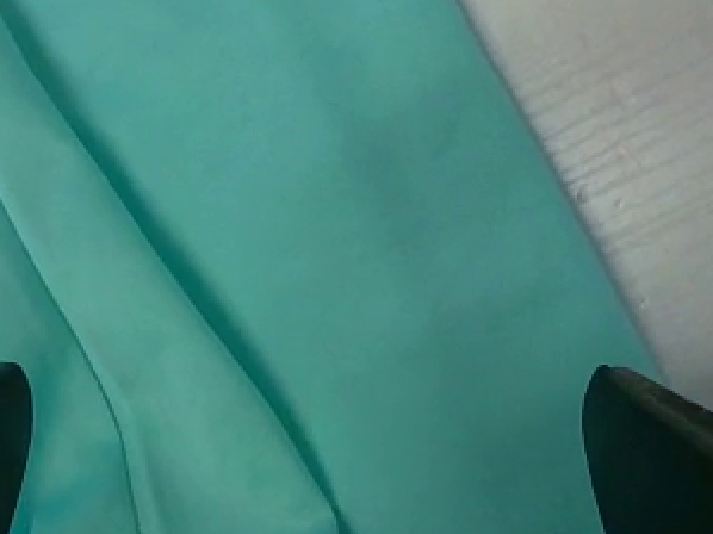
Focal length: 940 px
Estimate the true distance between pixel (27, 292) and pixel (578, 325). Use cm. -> 15.0 cm.
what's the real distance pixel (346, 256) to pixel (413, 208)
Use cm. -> 2.1 cm.
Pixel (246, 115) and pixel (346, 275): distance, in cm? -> 5.0 cm.
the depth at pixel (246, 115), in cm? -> 24.4 cm.
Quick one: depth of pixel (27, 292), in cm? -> 26.0 cm.
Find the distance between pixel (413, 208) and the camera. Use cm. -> 22.7 cm.
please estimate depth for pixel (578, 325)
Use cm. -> 21.4 cm.
